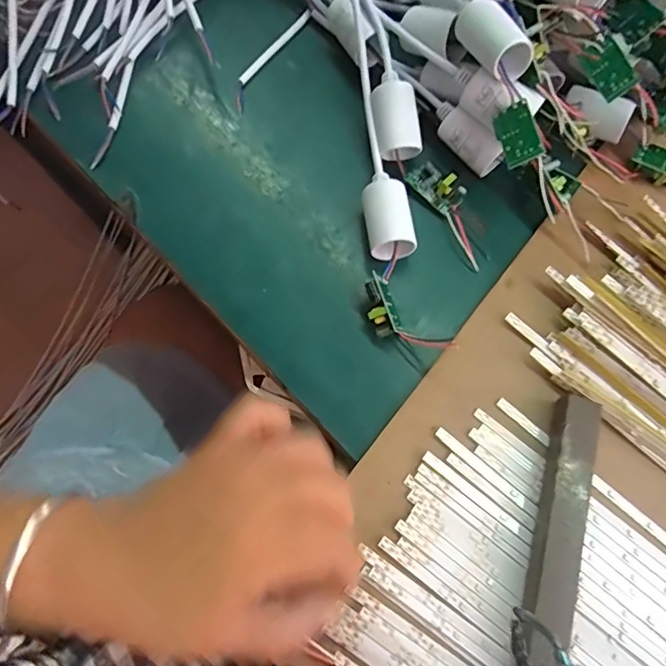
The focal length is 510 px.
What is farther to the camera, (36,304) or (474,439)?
(36,304)

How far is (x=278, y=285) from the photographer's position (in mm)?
321

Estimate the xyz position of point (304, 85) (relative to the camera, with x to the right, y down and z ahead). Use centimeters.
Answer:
(-2.1, -17.9, 37.2)

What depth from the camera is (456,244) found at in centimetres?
33.4

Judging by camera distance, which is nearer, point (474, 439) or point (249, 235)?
point (474, 439)

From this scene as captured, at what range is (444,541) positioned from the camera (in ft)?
0.89

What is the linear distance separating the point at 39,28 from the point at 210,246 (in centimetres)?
21.4

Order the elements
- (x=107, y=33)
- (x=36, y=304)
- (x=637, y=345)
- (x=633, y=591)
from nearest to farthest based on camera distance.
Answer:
(x=633, y=591), (x=637, y=345), (x=107, y=33), (x=36, y=304)

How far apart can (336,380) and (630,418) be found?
167mm

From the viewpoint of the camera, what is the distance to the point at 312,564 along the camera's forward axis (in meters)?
0.21

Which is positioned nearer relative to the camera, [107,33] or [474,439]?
[474,439]

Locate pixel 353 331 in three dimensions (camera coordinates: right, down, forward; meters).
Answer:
(0.013, -0.001, 0.316)

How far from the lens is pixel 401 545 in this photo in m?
0.27

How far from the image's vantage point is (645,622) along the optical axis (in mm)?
263

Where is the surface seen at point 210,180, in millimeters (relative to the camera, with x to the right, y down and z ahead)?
(-82, -102, 344)

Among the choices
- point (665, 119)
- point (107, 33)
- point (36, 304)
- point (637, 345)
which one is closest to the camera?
point (637, 345)

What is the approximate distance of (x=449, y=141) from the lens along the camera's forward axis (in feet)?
1.11

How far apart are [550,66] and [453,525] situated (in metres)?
0.30

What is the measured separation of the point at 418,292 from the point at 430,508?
5.09 inches

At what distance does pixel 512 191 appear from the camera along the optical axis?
0.35 m

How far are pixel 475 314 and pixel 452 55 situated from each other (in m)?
0.17

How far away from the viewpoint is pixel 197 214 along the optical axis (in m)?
0.34

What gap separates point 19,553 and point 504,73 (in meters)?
0.34
